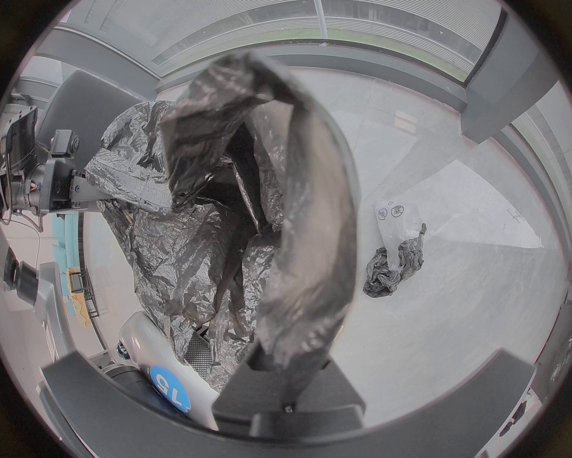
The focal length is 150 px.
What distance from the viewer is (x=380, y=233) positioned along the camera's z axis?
0.281 metres
